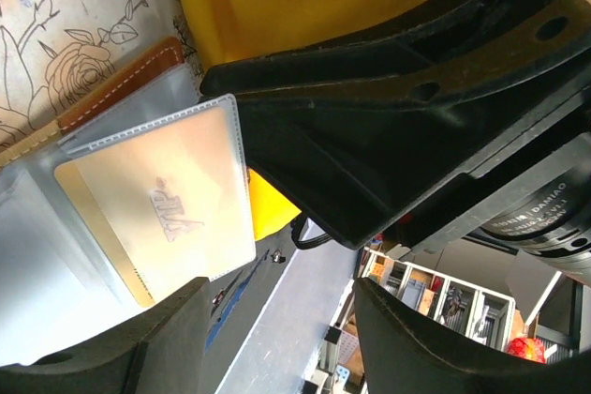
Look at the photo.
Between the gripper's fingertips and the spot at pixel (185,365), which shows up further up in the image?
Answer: In the image, the gripper's fingertips appear further up.
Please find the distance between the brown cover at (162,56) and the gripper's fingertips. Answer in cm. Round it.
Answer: The straight-line distance between the gripper tips and the brown cover at (162,56) is 9 cm.
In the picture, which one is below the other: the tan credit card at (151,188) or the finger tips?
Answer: The finger tips appear below the tan credit card at (151,188) in the picture.
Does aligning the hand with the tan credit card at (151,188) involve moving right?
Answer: No
